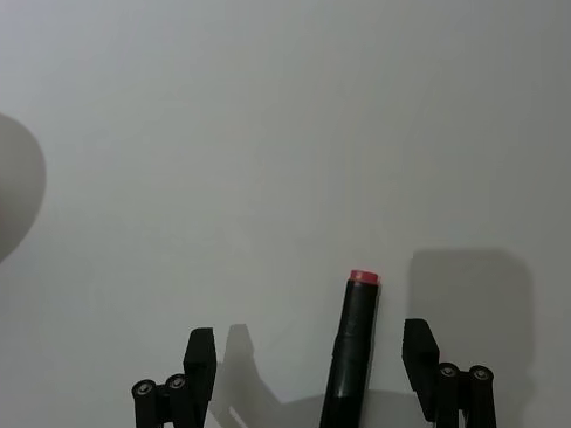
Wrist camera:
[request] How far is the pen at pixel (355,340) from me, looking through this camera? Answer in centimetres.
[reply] 18.3 cm
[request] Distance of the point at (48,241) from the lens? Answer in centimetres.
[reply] 22.3 cm
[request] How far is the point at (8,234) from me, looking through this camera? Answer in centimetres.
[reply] 22.5 cm
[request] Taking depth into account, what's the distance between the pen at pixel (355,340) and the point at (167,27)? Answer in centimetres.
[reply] 18.8 cm
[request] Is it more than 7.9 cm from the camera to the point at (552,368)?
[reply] Yes
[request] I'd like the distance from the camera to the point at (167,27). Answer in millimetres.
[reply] 247 mm
